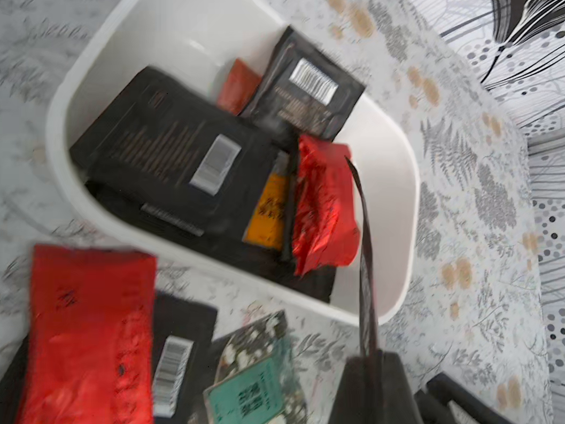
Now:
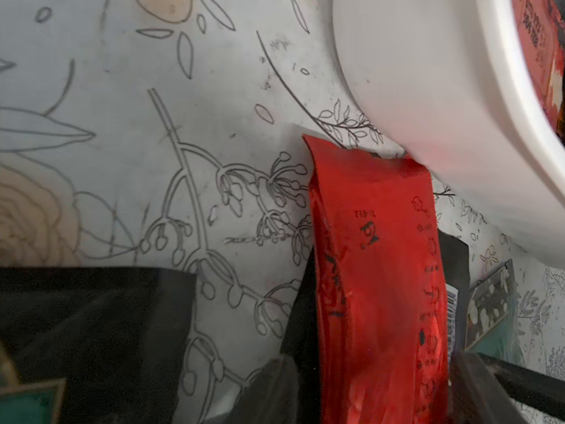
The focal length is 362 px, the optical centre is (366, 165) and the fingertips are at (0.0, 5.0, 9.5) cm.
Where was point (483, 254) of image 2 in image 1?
[245, 308]
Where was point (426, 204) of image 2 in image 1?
[142, 279]
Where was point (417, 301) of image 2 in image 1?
[116, 345]
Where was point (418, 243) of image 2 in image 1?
[122, 305]
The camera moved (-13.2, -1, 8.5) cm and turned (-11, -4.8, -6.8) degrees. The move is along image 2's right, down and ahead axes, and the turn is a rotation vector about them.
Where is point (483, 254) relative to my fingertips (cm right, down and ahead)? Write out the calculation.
Same point in image 1: (245, 308)
Lens distortion: small
Without the rotation = (245, 308) rotated by (11, 4.8, 6.8) degrees = (272, 218)
Parallax in x = 272 - 483 = -211 px
Pixels from centre = 272 - 366 = -94 px
Depth = (focal length × move right - pixels from centre × move ahead) / parallax = (362 × (-13.2) - (-94) × 8.5) / (-211) = (-4778.4 - (-799)) / (-211) = -3979.4 / (-211) = 18.9 cm
Right of the camera ≈ 6.1 cm
Down from the camera ≈ 4.3 cm
From the fingertips = (right, down, depth) - fingertips = (6.1, 4.3, 18.9) - (0.0, 5.0, 9.5) = (6.1, -0.7, 9.4) cm
Is that point where the fingertips would close? no
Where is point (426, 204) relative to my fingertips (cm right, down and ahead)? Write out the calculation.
Same point in image 1: (142, 279)
Lens distortion: small
Without the rotation = (142, 279) rotated by (11, 4.8, 6.8) degrees = (181, 180)
Parallax in x = 181 - 426 = -245 px
Pixels from centre = 181 - 366 = -185 px
Depth = (focal length × move right - pixels from centre × move ahead) / parallax = (362 × (-13.2) - (-185) × 8.5) / (-245) = (-4778.4 - (-1572.5)) / (-245) = -3205.9 / (-245) = 13.1 cm
Right of the camera = (x - centre x) × depth / focal length = (426 - 366) × 13.1 / 362 = 2.2 cm
Down from the camera = (y - centre y) × depth / focal length = (204 - 165) × 13.1 / 362 = 1.4 cm
From the fingertips = (right, down, depth) - fingertips = (2.2, 1.4, 13.1) - (0.0, 5.0, 9.5) = (2.2, -3.6, 3.6) cm
Is that point where the fingertips would close? no
